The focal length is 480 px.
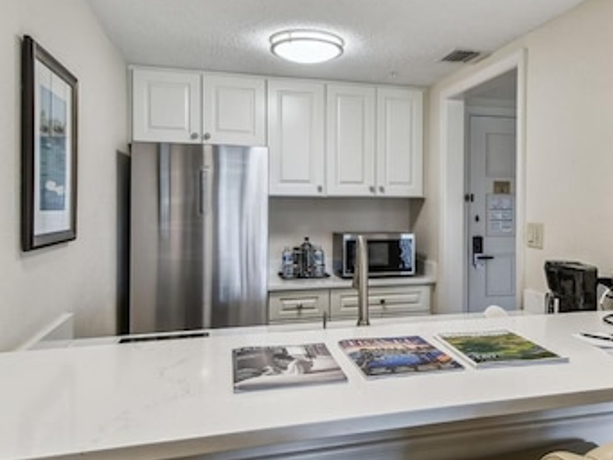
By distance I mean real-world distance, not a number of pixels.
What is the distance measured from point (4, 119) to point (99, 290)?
123 centimetres

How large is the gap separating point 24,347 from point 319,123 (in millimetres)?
2295

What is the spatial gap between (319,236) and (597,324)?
2444 millimetres

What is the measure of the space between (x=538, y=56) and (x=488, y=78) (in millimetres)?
460

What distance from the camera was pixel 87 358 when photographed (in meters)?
1.30

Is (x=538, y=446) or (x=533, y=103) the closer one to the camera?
(x=538, y=446)

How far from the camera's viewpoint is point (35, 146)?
1.53m

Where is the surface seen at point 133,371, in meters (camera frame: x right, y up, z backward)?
(-0.38, -0.31, -1.18)

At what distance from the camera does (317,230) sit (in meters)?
3.76

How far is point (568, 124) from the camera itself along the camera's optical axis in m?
1.97

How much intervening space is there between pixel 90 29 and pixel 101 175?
0.67 metres

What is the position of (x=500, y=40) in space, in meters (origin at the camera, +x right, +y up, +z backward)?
(1.02, 0.99, -2.36)

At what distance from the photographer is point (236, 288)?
2894mm

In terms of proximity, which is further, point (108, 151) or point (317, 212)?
point (317, 212)

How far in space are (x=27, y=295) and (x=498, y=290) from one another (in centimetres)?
308

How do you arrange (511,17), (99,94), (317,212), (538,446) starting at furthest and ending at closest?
(317,212), (99,94), (511,17), (538,446)

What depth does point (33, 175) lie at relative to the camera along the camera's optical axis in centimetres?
152

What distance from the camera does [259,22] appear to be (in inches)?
89.3

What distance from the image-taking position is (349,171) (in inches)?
134

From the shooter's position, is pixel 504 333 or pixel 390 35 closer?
pixel 504 333

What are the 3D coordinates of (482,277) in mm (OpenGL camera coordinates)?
(1357, -358, -3566)

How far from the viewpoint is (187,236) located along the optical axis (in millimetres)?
2843

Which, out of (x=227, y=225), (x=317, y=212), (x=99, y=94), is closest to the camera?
(x=99, y=94)
